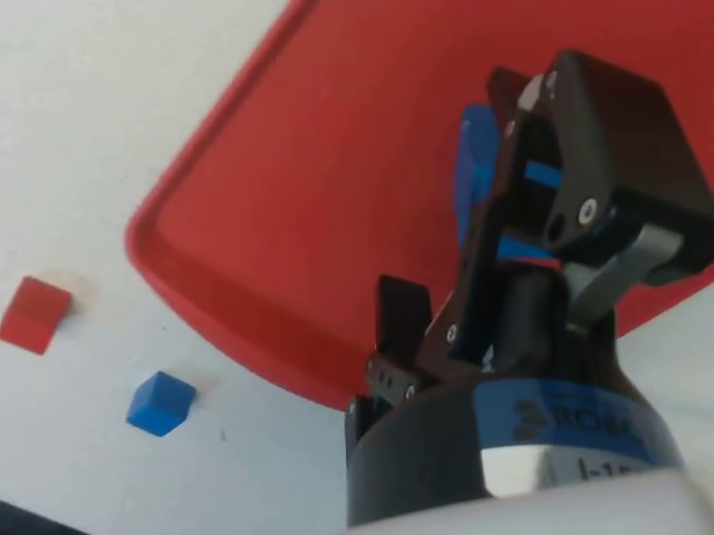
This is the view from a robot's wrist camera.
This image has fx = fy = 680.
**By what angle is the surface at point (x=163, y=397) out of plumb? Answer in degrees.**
2

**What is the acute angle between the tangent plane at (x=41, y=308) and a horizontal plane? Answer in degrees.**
88

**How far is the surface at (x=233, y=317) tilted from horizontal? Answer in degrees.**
66

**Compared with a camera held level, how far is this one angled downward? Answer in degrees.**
47

